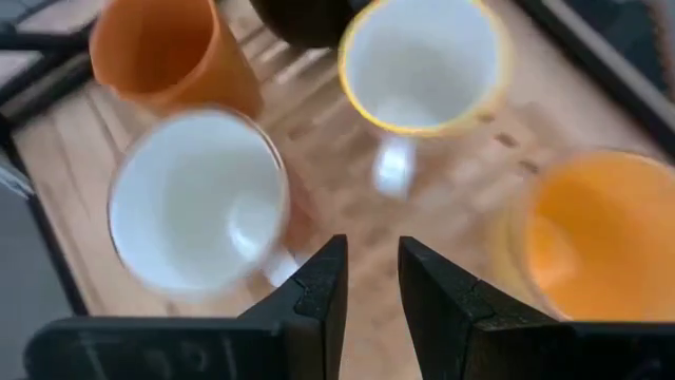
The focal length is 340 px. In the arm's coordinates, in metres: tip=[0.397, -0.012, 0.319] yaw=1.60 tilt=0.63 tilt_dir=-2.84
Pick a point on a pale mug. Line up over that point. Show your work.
Pale mug: at (162, 207)
Where the gripper would land: (404, 270)
Gap right in the image ~ -0.117 m
Gap up in the image ~ 0.026 m
Image right, in the arm's axes = (cos(yaw), sin(yaw)) = (cos(1.60), sin(1.60)) = (-0.029, 1.000)
Image up, in the arm's axes = (-sin(yaw), cos(yaw)) = (-1.000, -0.029)
Move = gap right * image right + gap up * image up = -0.117 * (-0.029, 1.000) + 0.026 * (-1.000, -0.029) = (-0.023, -0.118) m
New position = tip + move = (0.397, -0.012) + (-0.023, -0.118) = (0.374, -0.130) m
Length of the move = sqrt((-0.023)**2 + (-0.118)**2) = 0.120 m
Lined up before moving (within 0.02 m)? 0.120 >= 0.02, so no
